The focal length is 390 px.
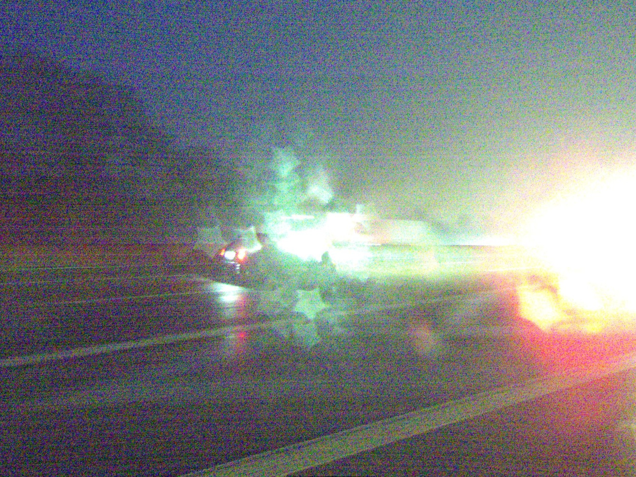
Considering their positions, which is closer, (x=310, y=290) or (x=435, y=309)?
(x=435, y=309)

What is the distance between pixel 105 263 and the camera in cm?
1542

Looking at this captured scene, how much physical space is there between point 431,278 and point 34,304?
35.2 ft

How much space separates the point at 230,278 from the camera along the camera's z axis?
1176 cm

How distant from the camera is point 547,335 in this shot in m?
5.99

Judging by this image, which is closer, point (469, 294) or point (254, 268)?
point (469, 294)

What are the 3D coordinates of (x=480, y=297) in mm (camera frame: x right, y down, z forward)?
(3984, 1398, 9344)

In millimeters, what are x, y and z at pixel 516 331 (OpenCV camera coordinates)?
(3257, 1457, 6217)

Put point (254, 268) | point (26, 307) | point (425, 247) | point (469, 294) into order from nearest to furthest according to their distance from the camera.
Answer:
point (26, 307) < point (469, 294) < point (254, 268) < point (425, 247)

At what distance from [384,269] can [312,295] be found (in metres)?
7.40

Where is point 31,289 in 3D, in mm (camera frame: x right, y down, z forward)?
(-6504, 1113, 9284)

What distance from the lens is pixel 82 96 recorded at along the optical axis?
1.20 meters

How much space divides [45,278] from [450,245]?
2651 centimetres

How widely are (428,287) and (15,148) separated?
34.7 feet

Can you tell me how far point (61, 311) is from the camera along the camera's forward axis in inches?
277

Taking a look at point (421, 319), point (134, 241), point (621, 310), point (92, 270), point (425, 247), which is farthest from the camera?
point (425, 247)

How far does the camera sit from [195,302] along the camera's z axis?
321 inches

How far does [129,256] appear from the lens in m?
16.6

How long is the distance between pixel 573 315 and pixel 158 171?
8.44 m

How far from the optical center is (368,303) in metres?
8.33

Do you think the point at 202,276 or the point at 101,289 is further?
the point at 202,276

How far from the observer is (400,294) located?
9.54 metres

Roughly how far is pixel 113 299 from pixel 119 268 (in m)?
5.85
